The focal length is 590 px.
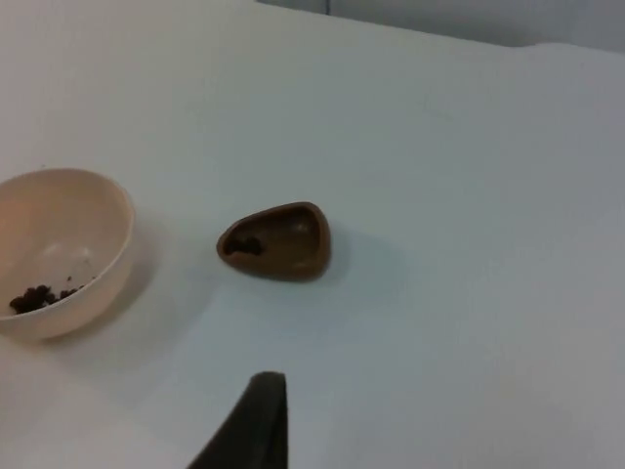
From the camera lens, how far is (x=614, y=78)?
25.46 inches

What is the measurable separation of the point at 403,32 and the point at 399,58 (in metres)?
0.057

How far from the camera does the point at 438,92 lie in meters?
0.646

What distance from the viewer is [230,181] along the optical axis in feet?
1.861

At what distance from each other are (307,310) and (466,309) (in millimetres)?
123

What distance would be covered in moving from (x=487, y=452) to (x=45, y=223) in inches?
15.16

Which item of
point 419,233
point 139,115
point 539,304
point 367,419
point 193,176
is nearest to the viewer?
point 367,419

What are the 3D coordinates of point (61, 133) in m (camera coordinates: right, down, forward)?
(-0.261, -0.123, 0.626)

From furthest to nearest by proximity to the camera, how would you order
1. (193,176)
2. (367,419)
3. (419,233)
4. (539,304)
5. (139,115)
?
(139,115) > (193,176) > (419,233) > (539,304) > (367,419)

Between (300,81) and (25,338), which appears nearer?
(25,338)

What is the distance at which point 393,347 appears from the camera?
0.440 metres

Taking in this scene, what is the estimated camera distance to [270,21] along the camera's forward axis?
763 mm

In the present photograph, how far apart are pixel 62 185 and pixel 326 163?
0.237 meters

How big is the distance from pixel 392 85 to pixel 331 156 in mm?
136

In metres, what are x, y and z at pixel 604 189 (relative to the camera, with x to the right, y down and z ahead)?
(0.262, -0.056, 0.537)

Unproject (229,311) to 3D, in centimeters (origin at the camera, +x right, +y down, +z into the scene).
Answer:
(-6.4, 4.7, 46.8)

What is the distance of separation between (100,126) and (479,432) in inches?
18.91

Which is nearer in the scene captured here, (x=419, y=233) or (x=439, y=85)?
(x=419, y=233)

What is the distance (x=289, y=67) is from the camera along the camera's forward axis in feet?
2.266

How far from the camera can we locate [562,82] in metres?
0.647

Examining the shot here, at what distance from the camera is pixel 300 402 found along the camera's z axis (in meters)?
0.415

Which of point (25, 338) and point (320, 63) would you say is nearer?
point (25, 338)

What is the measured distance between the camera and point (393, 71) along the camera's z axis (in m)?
0.675
